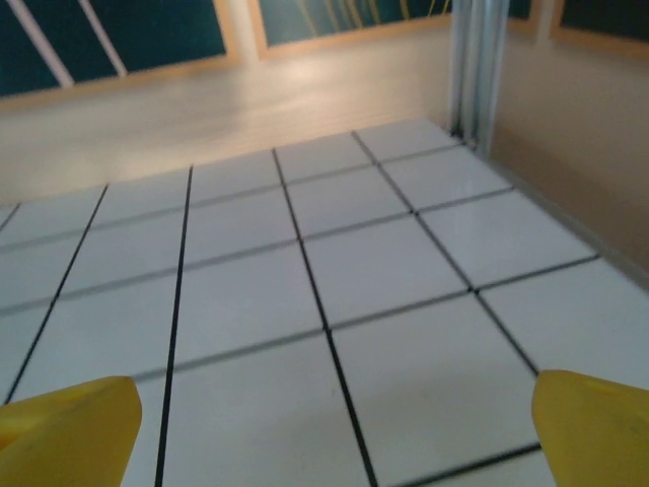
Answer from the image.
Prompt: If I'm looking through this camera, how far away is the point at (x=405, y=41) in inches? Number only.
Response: 17.8

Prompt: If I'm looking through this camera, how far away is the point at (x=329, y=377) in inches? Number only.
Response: 9.0

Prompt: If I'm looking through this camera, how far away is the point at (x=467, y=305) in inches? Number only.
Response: 10.1

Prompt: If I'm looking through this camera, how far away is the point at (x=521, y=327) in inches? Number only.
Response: 9.4

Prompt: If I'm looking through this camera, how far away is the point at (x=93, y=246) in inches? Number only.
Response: 14.4

